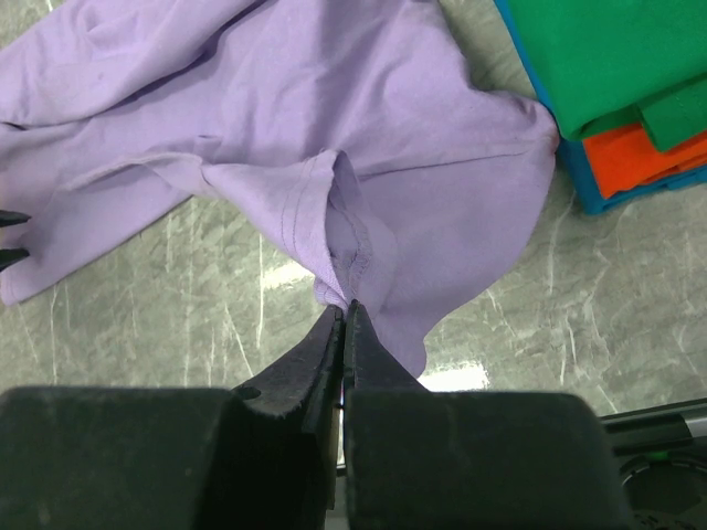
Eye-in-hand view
Looking through the camera, the spot at pixel (435, 123) is about 255 millimetres away.
The depth of the spot at pixel (641, 424) is 247 millimetres.
Of the two, the spot at pixel (473, 278) and the spot at pixel (483, 45), the one nearest the camera is the spot at pixel (473, 278).
As for the spot at pixel (200, 300) and the spot at pixel (281, 236), the farther away is the spot at pixel (200, 300).
Measured from the camera, the spot at pixel (503, 240) is 218 millimetres away.
The direct distance between the spot at pixel (641, 424) and the spot at pixel (503, 240) works out to 140 millimetres.
